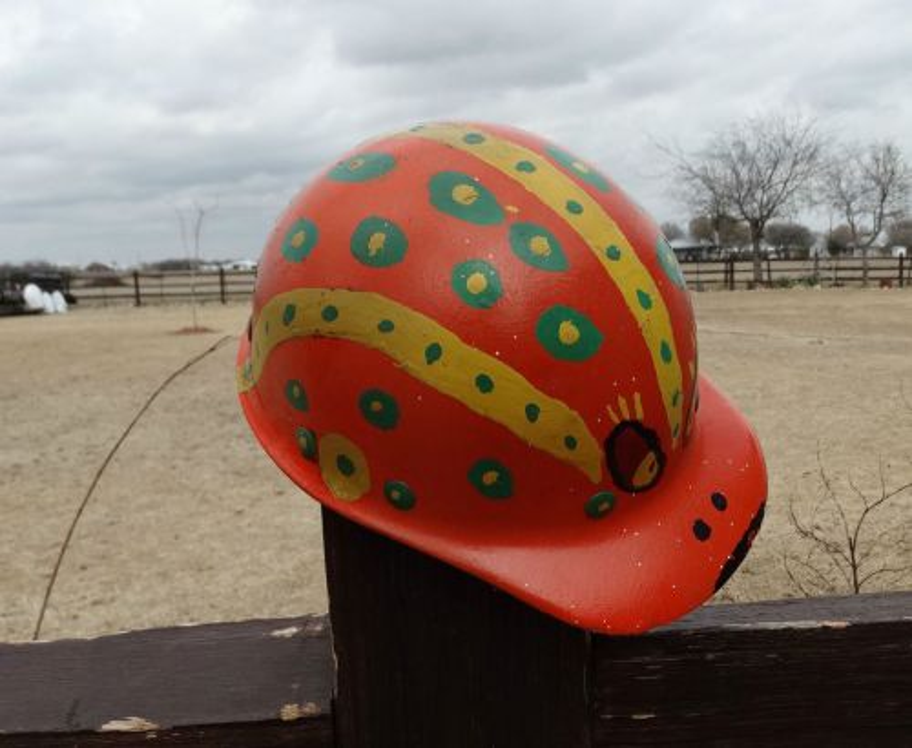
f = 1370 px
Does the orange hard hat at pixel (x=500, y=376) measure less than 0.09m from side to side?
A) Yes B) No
B
